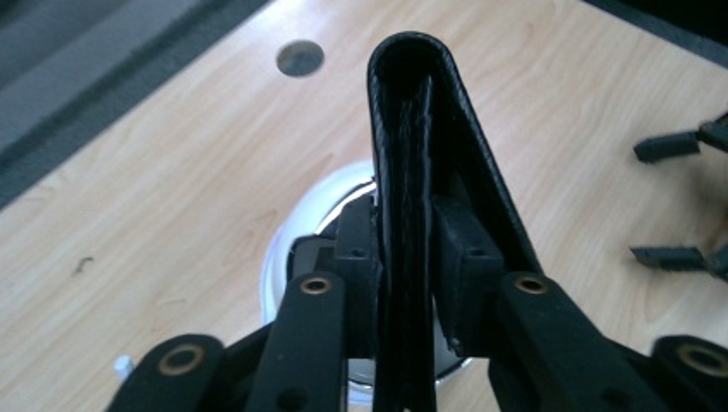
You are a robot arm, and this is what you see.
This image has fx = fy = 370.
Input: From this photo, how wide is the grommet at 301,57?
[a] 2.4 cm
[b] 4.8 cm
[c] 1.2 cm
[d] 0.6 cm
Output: b
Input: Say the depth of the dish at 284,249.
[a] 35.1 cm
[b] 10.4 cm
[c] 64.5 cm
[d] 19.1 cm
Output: d
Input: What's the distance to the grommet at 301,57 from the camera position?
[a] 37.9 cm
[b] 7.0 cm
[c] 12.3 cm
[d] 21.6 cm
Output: a
